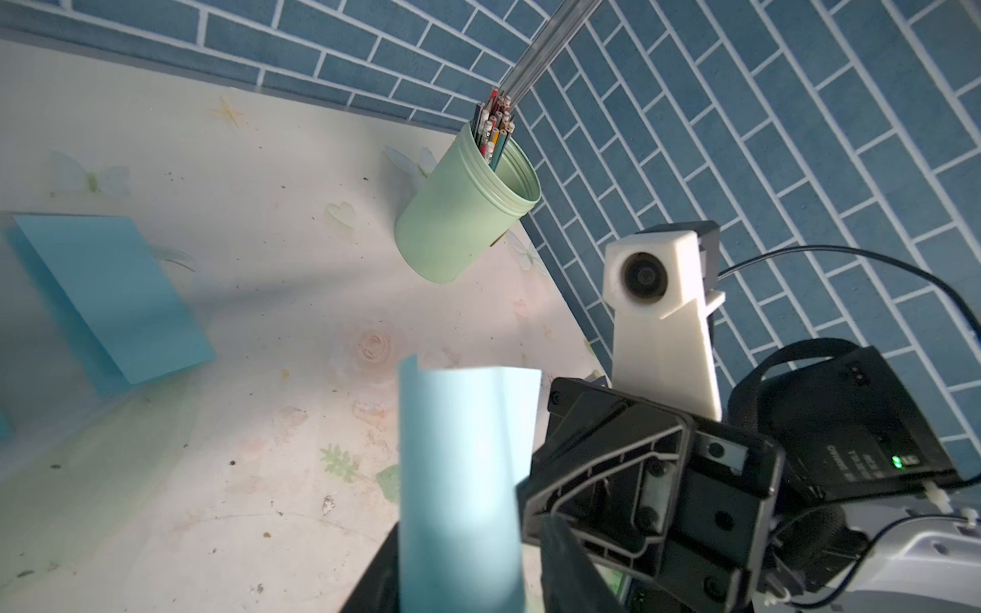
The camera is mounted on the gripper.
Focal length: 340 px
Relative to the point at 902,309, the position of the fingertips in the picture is lower.
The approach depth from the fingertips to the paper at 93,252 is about 0.17 m.
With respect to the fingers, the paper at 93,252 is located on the left.
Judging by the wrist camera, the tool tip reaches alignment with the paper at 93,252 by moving up.
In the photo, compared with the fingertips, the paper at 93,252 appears higher.
